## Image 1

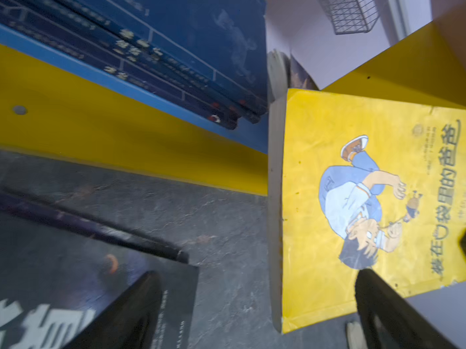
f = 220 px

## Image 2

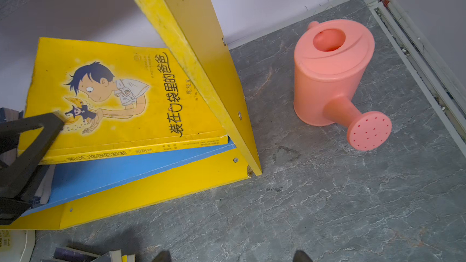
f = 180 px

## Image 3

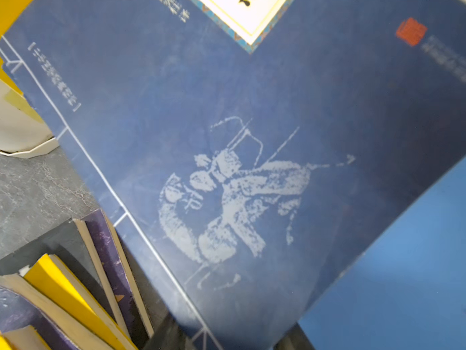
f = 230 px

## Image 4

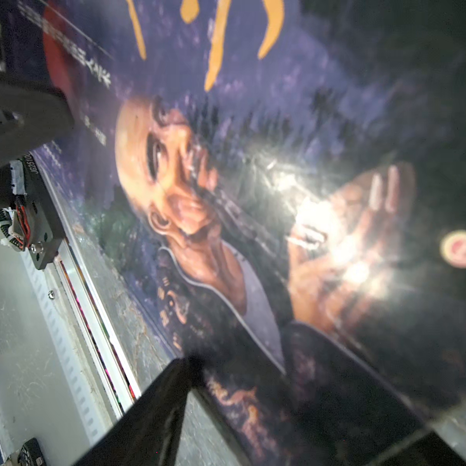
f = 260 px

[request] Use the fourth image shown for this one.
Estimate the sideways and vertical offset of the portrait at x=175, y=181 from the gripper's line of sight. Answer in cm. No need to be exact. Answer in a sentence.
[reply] Shift it 3 cm left and 6 cm up.
